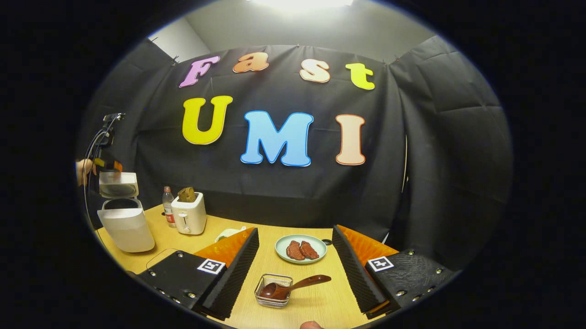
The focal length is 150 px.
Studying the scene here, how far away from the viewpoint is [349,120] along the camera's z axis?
0.74 metres

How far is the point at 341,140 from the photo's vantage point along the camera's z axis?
2.439 ft

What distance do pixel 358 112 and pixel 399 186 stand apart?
55.3cm

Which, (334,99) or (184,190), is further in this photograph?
(334,99)

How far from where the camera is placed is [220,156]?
0.72 m

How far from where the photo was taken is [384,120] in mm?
726

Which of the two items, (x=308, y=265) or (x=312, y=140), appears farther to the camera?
(x=312, y=140)

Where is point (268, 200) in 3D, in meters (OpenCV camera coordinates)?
(-0.132, 0.195, 0.731)

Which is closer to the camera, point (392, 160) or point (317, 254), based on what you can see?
point (317, 254)

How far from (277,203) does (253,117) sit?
20.84 inches

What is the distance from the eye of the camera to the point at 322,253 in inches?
17.30

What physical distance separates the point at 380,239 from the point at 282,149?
86.5cm

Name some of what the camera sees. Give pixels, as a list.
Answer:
- little wire chopstick holder [273,302]
- wooden spoon [293,287]
- rice cooker [122,214]

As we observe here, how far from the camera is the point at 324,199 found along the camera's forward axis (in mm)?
733

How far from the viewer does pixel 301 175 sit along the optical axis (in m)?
0.74

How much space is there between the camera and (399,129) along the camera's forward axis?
2.362 feet

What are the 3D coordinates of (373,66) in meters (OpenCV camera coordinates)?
(0.618, -0.888, 0.765)

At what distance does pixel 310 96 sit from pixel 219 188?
77.2 centimetres
